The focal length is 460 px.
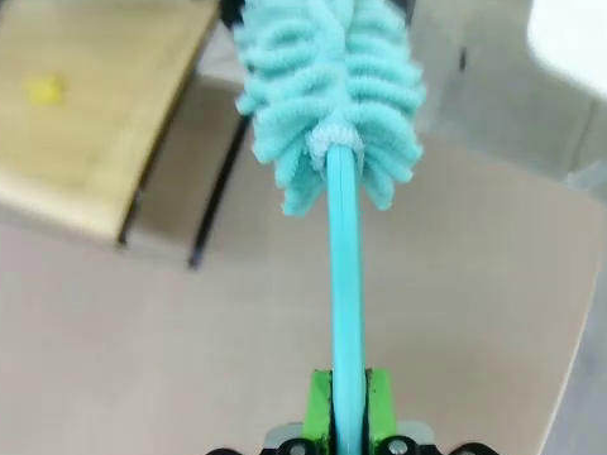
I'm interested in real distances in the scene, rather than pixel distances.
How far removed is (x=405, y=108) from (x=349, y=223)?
50mm

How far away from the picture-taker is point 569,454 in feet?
3.64

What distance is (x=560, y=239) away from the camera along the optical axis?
0.42 meters

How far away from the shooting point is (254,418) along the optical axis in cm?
41.9

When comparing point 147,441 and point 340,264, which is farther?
point 147,441

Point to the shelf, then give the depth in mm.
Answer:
(73, 100), 315 mm

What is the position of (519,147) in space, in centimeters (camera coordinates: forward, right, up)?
(130.0, 66.5, 25.9)

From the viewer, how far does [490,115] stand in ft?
4.35

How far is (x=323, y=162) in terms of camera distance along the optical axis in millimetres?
149

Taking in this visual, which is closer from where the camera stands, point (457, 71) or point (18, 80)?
point (18, 80)

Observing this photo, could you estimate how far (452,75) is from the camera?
1.36 meters

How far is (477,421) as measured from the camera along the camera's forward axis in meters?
0.40

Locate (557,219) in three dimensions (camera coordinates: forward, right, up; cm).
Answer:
(42.2, 26.1, 1.2)

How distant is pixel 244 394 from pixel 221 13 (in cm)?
34.4

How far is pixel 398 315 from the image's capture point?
16.61 inches

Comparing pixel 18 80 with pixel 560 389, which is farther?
pixel 560 389

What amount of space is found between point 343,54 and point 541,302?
1.211ft

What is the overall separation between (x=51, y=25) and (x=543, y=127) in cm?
139.0
